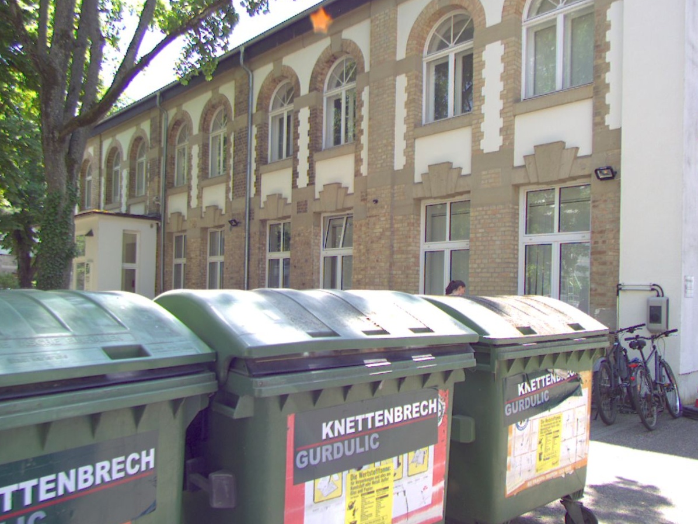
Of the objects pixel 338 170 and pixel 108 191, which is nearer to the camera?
pixel 338 170

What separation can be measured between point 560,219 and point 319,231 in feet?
18.6

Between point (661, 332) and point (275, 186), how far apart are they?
373 inches

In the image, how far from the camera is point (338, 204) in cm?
1291

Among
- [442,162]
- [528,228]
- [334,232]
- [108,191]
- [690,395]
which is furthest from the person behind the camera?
[108,191]

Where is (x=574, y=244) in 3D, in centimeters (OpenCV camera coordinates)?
(376, -27, 1005)

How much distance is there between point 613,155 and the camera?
8.96m

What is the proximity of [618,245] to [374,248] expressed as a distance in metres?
4.67

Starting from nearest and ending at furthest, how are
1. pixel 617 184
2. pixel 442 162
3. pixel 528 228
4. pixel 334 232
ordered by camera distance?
pixel 617 184
pixel 528 228
pixel 442 162
pixel 334 232

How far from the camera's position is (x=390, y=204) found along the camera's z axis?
1182 centimetres

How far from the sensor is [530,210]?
10.6 m

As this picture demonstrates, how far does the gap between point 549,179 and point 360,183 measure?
410 centimetres

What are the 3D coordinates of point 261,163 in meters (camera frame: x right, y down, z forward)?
(-2.31, -2.46, 15.04)

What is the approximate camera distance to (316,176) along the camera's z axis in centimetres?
1357

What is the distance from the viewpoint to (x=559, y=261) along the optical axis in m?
9.75

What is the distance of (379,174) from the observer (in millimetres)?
11994

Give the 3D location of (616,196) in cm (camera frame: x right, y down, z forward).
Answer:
(392, -92, 892)

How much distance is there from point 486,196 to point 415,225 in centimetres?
163

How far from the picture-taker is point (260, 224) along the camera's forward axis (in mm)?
15043

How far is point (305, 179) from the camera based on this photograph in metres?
13.8

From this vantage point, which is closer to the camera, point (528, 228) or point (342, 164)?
point (528, 228)

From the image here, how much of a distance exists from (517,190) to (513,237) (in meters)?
0.79

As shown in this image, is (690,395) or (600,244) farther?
(600,244)
